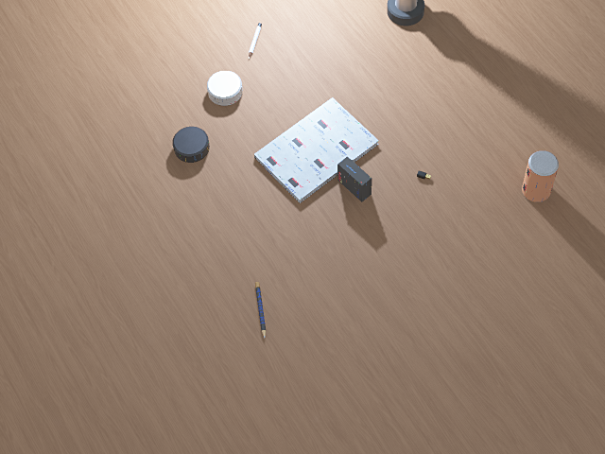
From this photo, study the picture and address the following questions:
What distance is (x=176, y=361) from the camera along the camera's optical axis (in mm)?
2487

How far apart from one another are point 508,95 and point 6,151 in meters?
1.212

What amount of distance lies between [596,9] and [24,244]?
1.518 m

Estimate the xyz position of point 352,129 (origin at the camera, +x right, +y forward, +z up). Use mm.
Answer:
(118, 2745, 232)

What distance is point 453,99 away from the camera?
279.5 cm

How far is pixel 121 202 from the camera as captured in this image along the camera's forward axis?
105.77 inches

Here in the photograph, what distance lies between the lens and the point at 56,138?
278.2 cm

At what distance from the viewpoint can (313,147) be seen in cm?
272.5

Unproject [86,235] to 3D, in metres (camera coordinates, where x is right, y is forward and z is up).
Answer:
(-0.493, 2.647, -0.021)

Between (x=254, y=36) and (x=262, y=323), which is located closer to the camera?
(x=262, y=323)

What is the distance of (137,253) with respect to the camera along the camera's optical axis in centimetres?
262.0

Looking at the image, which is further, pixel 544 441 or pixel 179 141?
pixel 179 141

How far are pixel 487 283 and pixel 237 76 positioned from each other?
79.0 cm

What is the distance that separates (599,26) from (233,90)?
92.9 centimetres

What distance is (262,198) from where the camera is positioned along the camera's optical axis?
2.679m

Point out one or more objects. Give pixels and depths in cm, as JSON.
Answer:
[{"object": "box", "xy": [354, 179], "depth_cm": 261.0}, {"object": "pencil", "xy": [260, 308], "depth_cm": 253.0}]

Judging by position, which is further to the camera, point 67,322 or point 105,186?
point 105,186

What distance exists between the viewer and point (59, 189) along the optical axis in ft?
8.893
